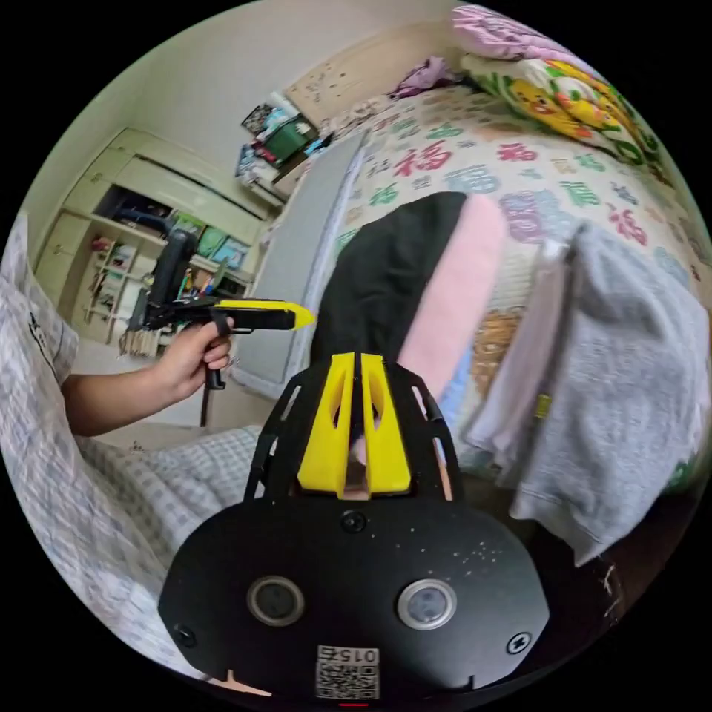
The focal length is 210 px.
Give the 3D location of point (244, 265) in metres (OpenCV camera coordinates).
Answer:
(-1.394, -1.167, 2.188)

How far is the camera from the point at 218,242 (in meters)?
1.88

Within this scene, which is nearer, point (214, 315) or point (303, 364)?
point (214, 315)

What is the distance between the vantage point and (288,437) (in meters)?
0.07

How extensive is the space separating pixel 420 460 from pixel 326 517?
0.04 metres

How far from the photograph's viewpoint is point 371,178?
58.5 cm

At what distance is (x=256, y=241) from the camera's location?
220.7cm

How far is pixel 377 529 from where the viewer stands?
43 mm

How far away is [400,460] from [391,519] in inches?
0.86

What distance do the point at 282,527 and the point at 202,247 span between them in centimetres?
278.9

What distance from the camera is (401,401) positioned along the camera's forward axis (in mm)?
86

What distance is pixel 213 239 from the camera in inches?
71.73

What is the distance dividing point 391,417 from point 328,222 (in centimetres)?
78.4

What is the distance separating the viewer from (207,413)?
2.45m

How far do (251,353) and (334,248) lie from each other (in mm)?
497

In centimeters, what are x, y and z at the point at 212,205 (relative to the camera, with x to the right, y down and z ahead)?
(-168.6, -179.5, 165.8)

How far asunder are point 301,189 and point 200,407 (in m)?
2.86

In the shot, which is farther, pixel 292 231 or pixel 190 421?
pixel 190 421

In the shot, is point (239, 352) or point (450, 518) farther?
point (239, 352)

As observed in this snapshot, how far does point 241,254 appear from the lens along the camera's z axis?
2167mm

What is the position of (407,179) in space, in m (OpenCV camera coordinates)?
(0.149, -0.547, 0.481)

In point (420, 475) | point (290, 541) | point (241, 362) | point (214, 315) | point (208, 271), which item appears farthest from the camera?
point (208, 271)

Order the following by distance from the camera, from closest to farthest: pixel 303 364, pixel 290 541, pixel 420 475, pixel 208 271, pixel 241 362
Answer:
1. pixel 290 541
2. pixel 420 475
3. pixel 303 364
4. pixel 241 362
5. pixel 208 271
